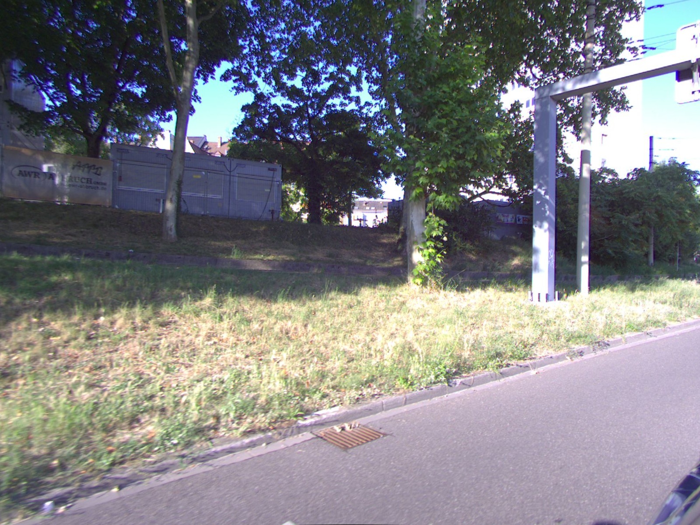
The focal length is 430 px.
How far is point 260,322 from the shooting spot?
7317 millimetres

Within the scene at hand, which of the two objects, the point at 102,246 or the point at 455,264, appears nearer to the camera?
the point at 102,246

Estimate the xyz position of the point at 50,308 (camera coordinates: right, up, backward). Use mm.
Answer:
(-4481, -663, -6533)

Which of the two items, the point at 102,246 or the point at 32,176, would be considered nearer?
the point at 102,246

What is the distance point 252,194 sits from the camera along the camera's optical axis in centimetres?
2057

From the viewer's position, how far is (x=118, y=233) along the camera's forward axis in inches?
591

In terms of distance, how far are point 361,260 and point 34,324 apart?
40.2ft

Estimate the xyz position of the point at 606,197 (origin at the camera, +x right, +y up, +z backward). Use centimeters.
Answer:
(1669, 407, -2818)

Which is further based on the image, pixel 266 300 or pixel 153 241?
pixel 153 241

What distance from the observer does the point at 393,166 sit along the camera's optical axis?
10.0 metres

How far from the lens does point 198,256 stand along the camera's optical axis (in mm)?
14161

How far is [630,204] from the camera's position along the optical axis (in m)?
27.7

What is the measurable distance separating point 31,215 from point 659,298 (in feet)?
66.7

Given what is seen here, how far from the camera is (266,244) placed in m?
17.5

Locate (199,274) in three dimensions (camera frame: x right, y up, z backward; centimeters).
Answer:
(-325, -26, -937)

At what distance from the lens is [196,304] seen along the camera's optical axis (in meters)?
7.63

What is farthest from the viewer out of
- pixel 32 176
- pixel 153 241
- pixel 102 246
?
pixel 32 176

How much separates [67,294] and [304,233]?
12613 mm

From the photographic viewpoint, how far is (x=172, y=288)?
8.35 meters

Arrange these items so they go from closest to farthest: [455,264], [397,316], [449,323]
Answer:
1. [449,323]
2. [397,316]
3. [455,264]

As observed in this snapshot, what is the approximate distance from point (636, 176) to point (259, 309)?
107 feet

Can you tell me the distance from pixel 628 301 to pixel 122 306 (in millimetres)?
11773

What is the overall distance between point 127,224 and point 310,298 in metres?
10.1
